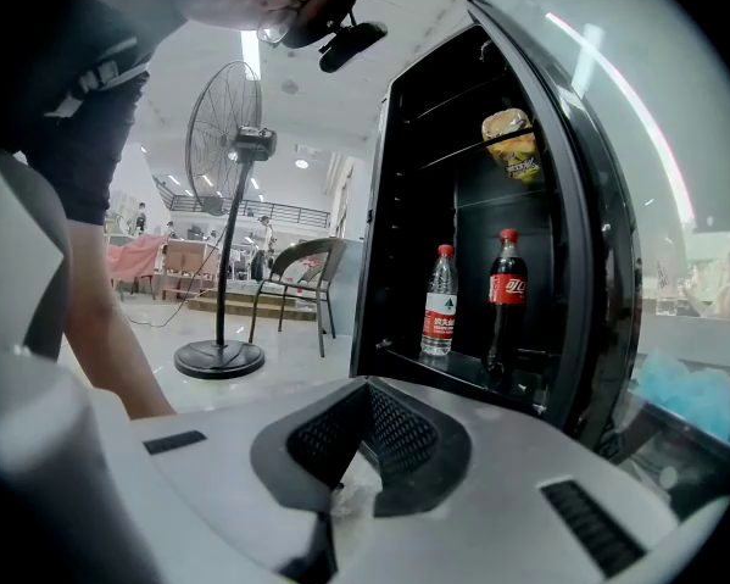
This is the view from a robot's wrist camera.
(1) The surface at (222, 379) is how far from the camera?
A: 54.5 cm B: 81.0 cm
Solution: A
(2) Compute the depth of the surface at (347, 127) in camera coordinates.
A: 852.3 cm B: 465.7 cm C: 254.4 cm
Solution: C
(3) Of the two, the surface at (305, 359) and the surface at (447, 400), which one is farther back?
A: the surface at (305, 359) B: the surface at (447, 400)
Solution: A
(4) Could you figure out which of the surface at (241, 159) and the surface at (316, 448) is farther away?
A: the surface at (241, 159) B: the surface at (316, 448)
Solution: A
